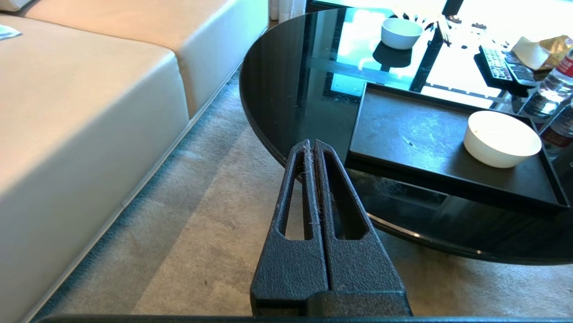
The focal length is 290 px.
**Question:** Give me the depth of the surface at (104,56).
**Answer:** roughly 0.754m

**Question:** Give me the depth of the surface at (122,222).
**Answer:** roughly 0.910m

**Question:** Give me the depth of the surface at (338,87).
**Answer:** roughly 0.681m

